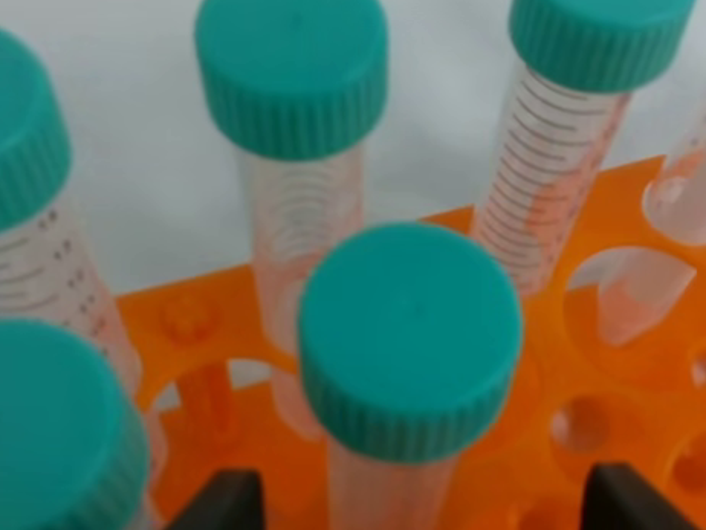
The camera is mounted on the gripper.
What is the distance between the camera and the spot at column 320, row 8?
a: 9.8 cm b: 1.5 cm c: 2.8 cm d: 5.2 cm
a
what is distance of the spot at column 42, row 278 to the camera
a: 26.5 cm b: 10.3 cm c: 16.5 cm
b
Depth reading at the spot at column 323, row 344?
a: 14.0 cm b: 23.3 cm c: 8.5 cm
c
Give me the direct distance from the spot at column 45, row 229 to the spot at column 323, row 344.
a: 3.3 cm b: 15.9 cm c: 9.4 cm d: 5.6 cm
a
